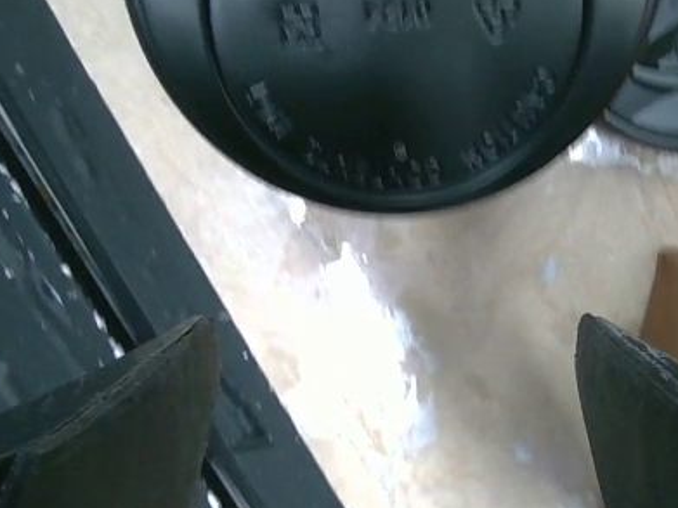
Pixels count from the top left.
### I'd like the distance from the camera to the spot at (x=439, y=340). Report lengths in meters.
0.243 meters

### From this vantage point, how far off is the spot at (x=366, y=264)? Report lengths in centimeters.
23.9 centimeters

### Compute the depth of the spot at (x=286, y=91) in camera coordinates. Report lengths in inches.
4.4 inches

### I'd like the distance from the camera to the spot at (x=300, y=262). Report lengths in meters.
0.242 meters

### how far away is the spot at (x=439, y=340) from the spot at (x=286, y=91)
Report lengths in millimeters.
150 millimeters

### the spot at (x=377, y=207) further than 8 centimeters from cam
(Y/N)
Y

